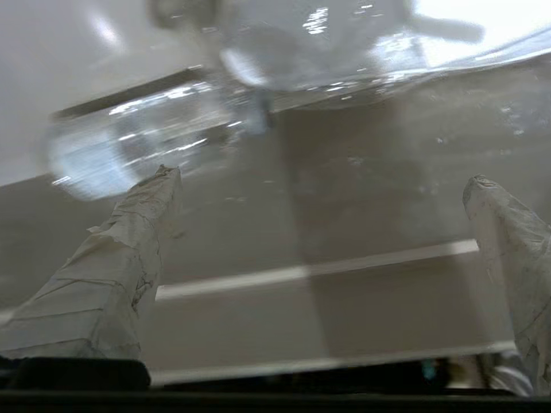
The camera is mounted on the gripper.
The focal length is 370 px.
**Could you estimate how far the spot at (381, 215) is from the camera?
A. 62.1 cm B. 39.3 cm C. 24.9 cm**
C

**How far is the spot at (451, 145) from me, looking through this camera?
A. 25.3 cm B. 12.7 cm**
A

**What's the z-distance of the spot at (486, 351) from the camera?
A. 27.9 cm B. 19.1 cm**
B

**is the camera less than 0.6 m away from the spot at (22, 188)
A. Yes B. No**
A

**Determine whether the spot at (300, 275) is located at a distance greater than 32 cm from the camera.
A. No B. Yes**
A

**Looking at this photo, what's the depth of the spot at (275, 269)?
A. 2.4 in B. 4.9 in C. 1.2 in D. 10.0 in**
D

